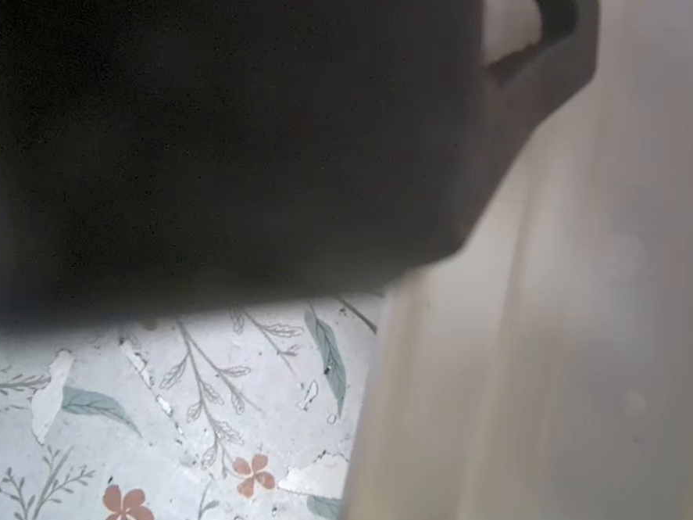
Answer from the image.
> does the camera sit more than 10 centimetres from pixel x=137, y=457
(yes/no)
yes
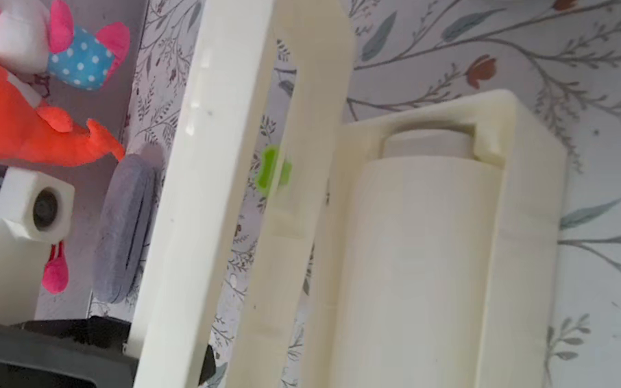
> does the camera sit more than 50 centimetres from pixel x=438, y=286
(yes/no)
no
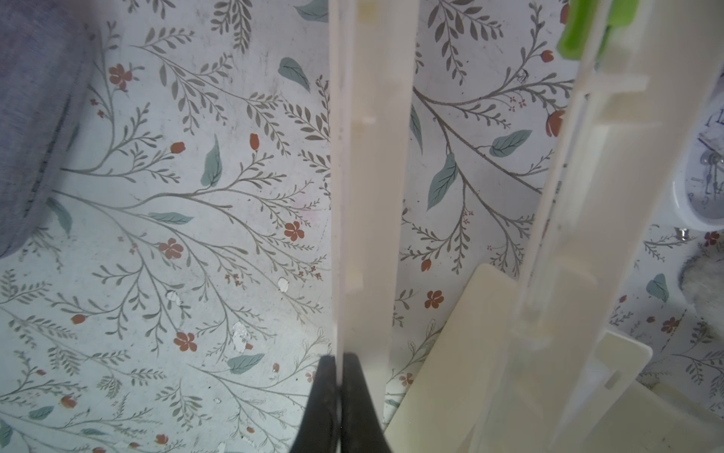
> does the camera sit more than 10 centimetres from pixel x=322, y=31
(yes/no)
yes
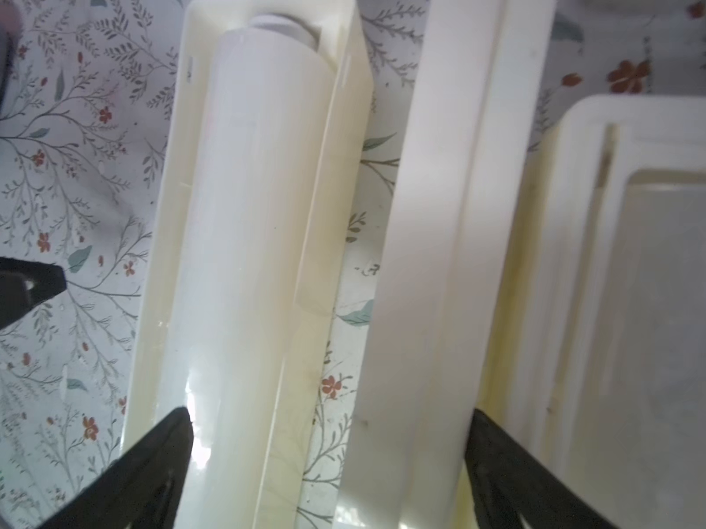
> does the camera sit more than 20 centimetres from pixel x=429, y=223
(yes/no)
no
